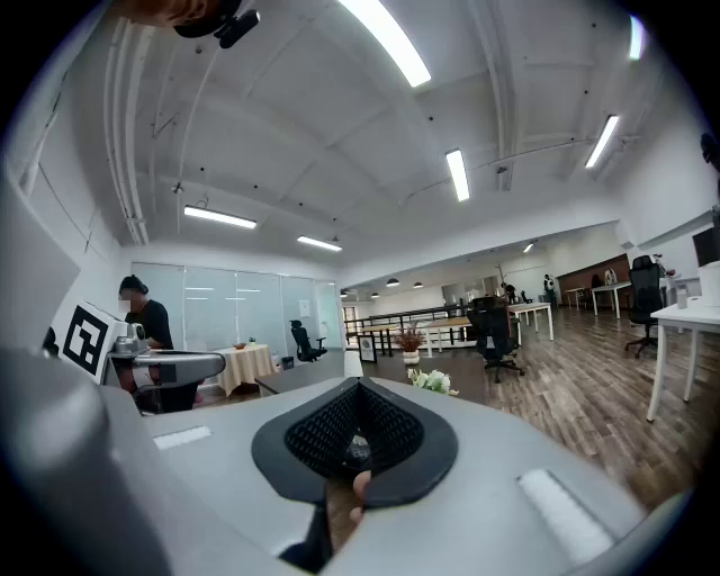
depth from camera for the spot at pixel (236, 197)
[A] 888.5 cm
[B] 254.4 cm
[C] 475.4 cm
[B] 254.4 cm
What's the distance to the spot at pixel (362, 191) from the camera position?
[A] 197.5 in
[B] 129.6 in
[B] 129.6 in
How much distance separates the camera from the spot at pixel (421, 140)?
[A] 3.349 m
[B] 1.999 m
[B] 1.999 m
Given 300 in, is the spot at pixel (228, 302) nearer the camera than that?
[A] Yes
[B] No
[A] Yes
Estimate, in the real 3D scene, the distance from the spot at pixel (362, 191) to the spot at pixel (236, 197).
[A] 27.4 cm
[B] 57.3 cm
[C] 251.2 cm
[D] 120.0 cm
[C] 251.2 cm
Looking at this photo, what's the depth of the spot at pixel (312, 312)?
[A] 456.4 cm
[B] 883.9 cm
[A] 456.4 cm
